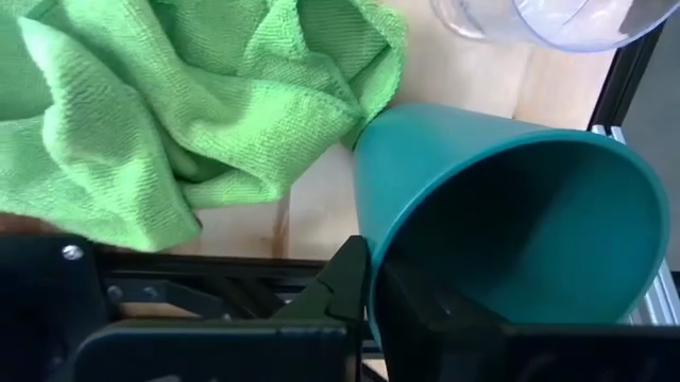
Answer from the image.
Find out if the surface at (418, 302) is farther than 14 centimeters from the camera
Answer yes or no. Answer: no
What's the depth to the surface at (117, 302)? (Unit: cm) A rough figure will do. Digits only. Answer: 23
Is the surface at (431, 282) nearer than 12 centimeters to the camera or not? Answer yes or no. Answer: yes
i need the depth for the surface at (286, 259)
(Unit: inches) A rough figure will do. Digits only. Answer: 9
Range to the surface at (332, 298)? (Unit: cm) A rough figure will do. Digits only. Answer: 7
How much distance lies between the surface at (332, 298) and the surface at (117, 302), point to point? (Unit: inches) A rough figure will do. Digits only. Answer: 9
